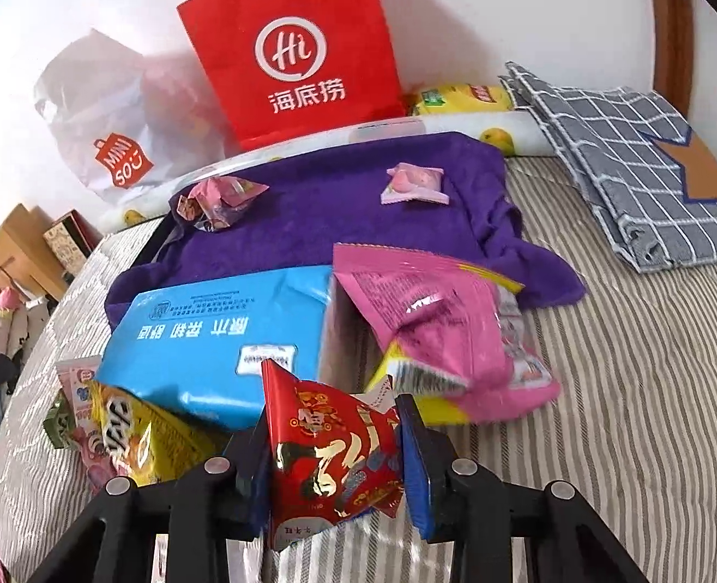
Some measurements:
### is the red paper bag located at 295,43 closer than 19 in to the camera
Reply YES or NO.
YES

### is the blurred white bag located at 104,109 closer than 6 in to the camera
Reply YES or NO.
NO

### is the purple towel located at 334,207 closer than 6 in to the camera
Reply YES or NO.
NO

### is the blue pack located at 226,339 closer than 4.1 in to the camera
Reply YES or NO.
NO

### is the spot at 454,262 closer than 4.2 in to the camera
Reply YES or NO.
NO

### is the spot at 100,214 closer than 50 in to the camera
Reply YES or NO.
YES

